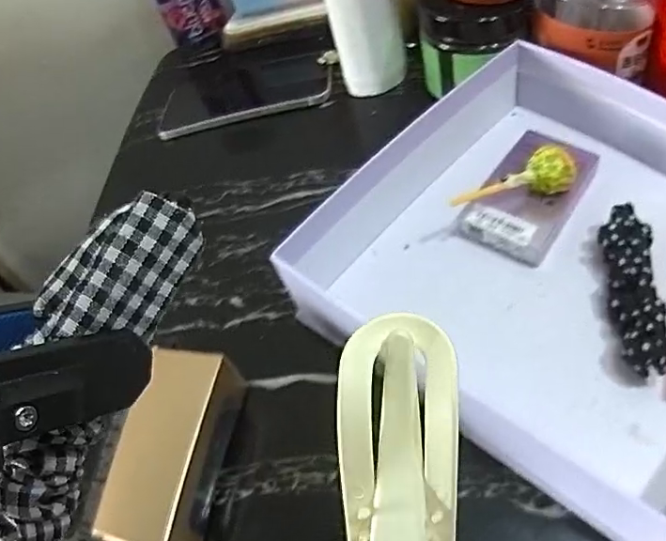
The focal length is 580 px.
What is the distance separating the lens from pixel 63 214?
31.17 inches

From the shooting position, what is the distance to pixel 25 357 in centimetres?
10.2

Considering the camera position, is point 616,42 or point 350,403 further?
point 616,42

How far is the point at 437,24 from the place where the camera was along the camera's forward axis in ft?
1.166

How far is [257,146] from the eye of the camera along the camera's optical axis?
16.61 inches

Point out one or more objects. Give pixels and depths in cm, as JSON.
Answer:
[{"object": "cream clip", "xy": [398, 442], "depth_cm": 9.6}]

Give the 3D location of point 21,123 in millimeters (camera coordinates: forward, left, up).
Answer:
(650, 393, 210)

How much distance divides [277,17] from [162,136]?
0.482 feet

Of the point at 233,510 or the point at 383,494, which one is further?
the point at 233,510

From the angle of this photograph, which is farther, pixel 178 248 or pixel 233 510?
pixel 233 510

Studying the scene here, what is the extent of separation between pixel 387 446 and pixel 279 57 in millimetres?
451

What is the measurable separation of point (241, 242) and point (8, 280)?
2.392ft

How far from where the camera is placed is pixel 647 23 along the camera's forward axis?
1.020ft

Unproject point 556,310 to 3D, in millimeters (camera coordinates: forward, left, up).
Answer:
(285, -115, -17)

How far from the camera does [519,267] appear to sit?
0.999 feet

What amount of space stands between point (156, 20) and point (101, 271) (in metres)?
0.520

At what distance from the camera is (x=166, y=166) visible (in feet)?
1.439

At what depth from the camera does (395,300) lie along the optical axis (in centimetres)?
31.0
